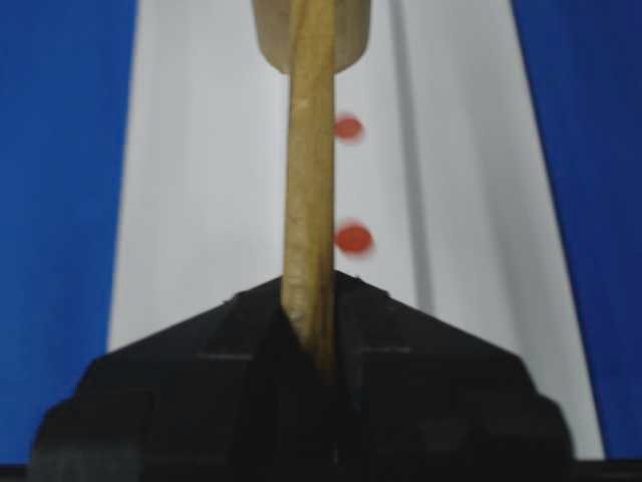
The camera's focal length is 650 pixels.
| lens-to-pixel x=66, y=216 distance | 0.328m |
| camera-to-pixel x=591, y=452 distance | 0.303m |
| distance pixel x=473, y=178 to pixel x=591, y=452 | 0.151m |
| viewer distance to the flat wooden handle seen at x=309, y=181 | 0.129m |
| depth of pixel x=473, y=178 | 0.359m |
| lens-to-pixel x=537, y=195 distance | 0.360m |
